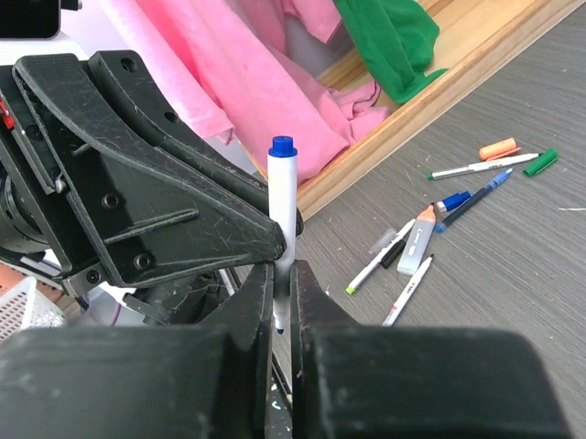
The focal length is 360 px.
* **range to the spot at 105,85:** 6 inches
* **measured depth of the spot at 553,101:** 18 inches
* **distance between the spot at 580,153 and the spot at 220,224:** 18 inches
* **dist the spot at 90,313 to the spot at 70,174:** 26 inches
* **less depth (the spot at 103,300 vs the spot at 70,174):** the spot at 70,174
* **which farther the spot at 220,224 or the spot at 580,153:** the spot at 580,153
